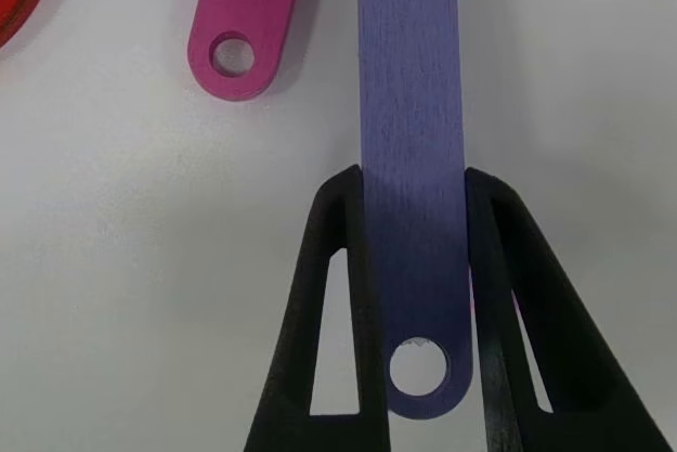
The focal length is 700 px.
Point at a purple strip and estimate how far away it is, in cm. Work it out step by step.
Location: (408, 18)
Endpoints: (363, 172), (464, 168)
Apparent size = sqrt((464 - 363)^2 + (172 - 168)^2) = 101 px
Physical size: about 1.7 cm
Depth = focal length * physical size / apparent size = 700 * 1.7 / 101 = 11.8 cm
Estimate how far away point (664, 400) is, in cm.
15.0
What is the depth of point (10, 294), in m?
0.143
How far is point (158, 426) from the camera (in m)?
0.145
